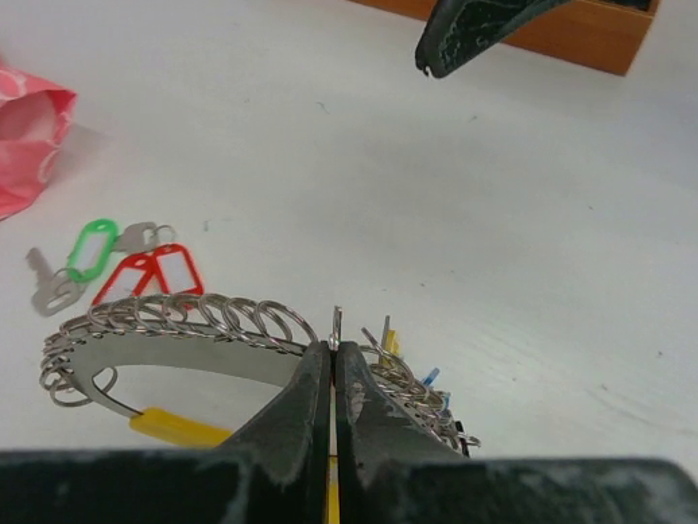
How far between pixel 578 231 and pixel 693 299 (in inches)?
2.86

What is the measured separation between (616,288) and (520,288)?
0.06 metres

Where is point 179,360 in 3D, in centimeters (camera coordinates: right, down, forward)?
(-4.9, 2.9, 15.1)

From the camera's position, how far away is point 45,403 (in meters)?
0.25

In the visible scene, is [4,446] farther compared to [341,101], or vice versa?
[341,101]

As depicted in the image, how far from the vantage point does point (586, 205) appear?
0.34m

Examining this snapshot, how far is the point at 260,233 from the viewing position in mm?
319

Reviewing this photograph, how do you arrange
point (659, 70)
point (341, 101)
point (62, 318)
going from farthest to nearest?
point (659, 70), point (341, 101), point (62, 318)

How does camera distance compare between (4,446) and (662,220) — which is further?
(662,220)

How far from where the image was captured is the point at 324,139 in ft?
1.22

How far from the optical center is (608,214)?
1.093 feet

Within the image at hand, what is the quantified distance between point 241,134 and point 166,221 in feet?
0.30

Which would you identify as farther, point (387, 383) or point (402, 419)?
point (387, 383)

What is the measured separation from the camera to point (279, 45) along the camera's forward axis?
1.454 feet

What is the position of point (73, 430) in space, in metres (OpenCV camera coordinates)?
(-0.131, 0.080, 0.243)

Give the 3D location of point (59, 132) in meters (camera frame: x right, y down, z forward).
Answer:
(-0.176, -0.079, 0.319)

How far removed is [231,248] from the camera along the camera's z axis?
0.31m

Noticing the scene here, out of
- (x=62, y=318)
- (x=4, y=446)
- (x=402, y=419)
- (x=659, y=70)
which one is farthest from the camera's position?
(x=659, y=70)

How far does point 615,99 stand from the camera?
406mm

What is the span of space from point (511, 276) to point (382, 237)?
0.08m

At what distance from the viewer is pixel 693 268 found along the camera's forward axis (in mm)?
308

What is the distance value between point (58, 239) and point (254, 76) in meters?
0.20

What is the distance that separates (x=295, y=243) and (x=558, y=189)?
17.5 cm
